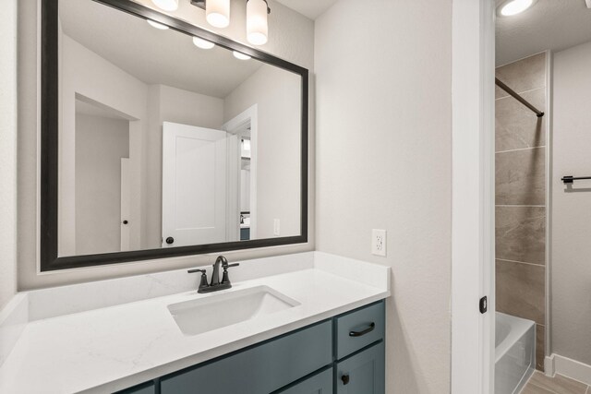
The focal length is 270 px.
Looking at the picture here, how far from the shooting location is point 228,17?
4.17ft

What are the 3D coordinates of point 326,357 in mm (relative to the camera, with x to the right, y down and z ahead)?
(113, 585, 979)

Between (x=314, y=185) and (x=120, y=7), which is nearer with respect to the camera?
(x=120, y=7)

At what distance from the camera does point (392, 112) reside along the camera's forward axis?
3.98 feet

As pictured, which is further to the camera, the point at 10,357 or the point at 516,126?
the point at 516,126

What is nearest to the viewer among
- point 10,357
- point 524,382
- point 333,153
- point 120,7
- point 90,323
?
point 10,357

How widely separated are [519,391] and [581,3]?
8.10ft

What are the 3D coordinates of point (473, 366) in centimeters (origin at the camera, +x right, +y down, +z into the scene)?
(62, 59, 94)

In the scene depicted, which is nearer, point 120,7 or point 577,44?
point 120,7

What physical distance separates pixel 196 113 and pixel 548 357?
292 centimetres

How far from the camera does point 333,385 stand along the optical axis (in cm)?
99

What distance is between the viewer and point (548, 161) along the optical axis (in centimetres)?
202

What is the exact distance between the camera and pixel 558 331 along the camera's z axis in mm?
2008

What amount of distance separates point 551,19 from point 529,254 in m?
1.63

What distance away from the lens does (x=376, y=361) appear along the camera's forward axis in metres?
1.17

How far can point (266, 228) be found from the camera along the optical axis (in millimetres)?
1498

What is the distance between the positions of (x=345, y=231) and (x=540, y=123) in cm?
189

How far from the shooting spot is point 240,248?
4.53ft

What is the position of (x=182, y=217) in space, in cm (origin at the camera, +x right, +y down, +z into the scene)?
(-52, 9, 124)

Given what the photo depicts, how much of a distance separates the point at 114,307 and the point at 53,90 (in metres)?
0.81

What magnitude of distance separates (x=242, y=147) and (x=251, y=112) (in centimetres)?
21

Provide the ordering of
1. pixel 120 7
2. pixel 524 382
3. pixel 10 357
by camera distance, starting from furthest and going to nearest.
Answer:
pixel 524 382 > pixel 120 7 > pixel 10 357

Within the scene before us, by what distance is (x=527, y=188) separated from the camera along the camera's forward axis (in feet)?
6.94
